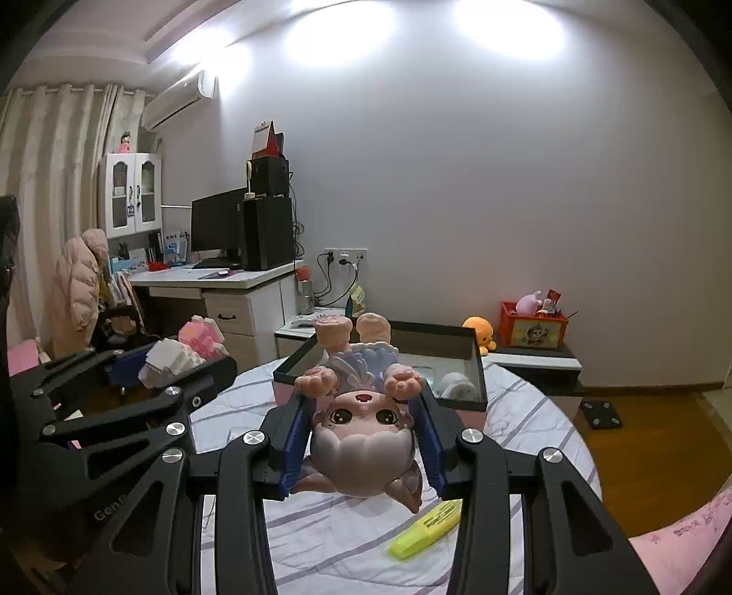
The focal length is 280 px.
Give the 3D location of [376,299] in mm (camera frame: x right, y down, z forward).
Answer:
(90, -78, 1559)

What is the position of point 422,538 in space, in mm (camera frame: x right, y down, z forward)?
(53, 187, 177)

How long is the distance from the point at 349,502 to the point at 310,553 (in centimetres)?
7.1

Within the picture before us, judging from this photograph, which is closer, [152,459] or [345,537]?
[152,459]

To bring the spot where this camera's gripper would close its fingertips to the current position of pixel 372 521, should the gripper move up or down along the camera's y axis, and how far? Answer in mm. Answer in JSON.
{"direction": "down", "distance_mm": 155}

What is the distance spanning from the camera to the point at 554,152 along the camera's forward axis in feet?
3.300

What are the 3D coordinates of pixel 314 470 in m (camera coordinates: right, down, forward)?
(-0.015, 0.053, 0.085)

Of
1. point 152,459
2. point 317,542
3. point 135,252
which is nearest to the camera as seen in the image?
point 152,459

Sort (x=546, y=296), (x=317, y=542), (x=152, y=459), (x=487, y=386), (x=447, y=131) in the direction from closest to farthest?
1. (x=152, y=459)
2. (x=317, y=542)
3. (x=487, y=386)
4. (x=447, y=131)
5. (x=546, y=296)

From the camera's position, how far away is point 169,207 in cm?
185.6

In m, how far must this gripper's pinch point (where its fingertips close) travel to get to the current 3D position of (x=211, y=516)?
0.225

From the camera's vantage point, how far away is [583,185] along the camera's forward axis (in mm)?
1003

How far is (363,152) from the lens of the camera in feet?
4.314

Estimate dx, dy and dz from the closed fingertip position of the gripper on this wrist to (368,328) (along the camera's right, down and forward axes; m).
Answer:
(0.003, -0.030, 0.001)

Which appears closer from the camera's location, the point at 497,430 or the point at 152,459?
the point at 152,459

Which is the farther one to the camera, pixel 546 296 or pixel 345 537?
pixel 546 296

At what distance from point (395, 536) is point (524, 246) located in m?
1.414

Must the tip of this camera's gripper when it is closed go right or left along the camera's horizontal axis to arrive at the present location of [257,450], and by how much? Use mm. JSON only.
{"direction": "left", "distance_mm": 31}

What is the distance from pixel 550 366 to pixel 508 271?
0.536 meters

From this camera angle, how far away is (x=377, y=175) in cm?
133.6

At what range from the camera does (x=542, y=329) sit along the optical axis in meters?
1.123

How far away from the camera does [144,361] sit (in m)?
0.127

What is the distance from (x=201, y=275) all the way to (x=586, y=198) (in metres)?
2.087

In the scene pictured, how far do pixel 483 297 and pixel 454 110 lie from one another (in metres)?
1.001

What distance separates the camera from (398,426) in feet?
0.301

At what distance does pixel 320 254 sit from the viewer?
5.165 feet

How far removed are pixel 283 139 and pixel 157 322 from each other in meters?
1.504
